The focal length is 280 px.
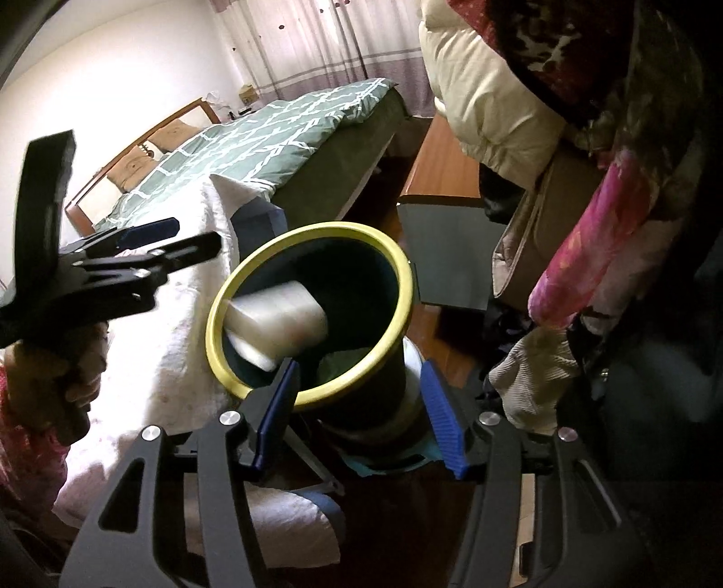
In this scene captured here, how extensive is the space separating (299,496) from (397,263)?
0.259 meters

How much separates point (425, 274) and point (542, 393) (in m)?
0.461

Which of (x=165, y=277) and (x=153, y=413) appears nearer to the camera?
(x=165, y=277)

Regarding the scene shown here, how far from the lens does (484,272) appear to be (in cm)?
62.6

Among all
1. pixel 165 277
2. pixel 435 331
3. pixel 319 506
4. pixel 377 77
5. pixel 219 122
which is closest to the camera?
pixel 165 277

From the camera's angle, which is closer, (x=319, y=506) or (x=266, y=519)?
(x=266, y=519)

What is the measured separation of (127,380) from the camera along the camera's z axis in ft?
0.666

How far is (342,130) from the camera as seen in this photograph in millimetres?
1099

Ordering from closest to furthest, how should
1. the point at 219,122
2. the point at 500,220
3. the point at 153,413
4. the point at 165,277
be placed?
1. the point at 165,277
2. the point at 153,413
3. the point at 500,220
4. the point at 219,122

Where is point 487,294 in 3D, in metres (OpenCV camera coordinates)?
(0.340, -0.005, 0.686)

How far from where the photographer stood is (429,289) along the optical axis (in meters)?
0.753

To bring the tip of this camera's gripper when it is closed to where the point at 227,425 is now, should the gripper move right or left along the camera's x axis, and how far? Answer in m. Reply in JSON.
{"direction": "left", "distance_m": 0.041}

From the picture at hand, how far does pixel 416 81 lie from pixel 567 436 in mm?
2898

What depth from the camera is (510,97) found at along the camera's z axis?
0.125m

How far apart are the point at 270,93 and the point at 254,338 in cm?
341.7

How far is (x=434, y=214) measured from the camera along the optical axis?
55.8 cm

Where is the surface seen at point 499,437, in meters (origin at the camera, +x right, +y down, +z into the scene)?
(0.041, 0.041, 0.066)

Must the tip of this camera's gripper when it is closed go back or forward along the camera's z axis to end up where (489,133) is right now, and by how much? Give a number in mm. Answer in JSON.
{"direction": "forward", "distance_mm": 33}

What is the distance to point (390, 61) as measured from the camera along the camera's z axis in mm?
1938

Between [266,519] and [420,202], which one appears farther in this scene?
[420,202]

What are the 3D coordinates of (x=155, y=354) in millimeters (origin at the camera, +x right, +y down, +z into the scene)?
(-199, 56, 214)

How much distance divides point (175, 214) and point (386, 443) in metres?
0.552

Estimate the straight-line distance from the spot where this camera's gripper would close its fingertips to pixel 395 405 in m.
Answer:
0.308

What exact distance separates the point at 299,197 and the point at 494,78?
0.884 m

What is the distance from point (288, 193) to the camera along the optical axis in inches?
34.47

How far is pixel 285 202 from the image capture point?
0.871 m

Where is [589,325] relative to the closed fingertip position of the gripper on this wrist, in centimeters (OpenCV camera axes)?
(15.1, -1.8, 0.7)
